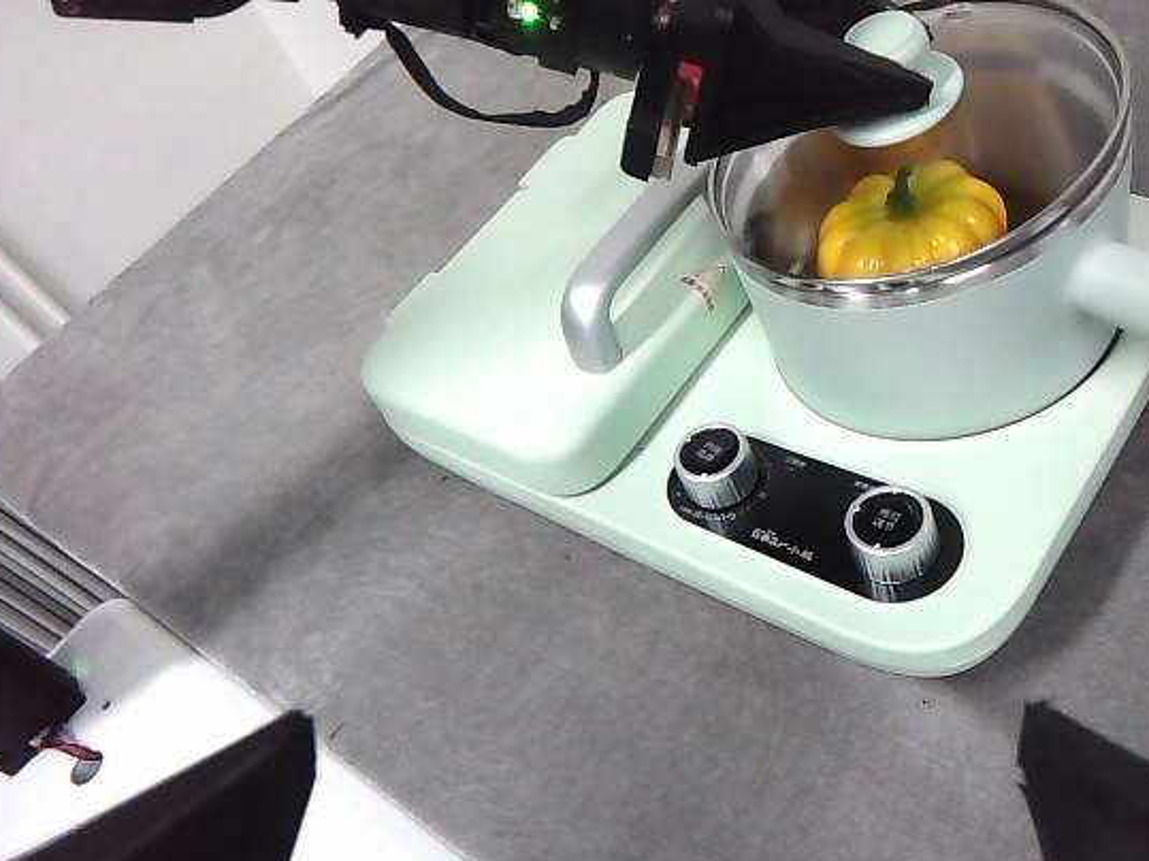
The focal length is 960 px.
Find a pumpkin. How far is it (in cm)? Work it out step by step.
Pixel: (911, 220)
Edge pixels: (817, 241), (1001, 195)
Apparent span = sqrt((1001 - 817)^2 + (241 - 195)^2) = 190 px
Physical span: about 7.7 cm
Distance = focal length * physical span / apparent span = 960 * 7.7 / 190 = 38.9 cm
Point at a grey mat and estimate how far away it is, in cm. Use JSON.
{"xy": [504, 706], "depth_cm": 45.5}
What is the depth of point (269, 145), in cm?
89.9
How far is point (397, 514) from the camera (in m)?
0.56
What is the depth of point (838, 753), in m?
0.39
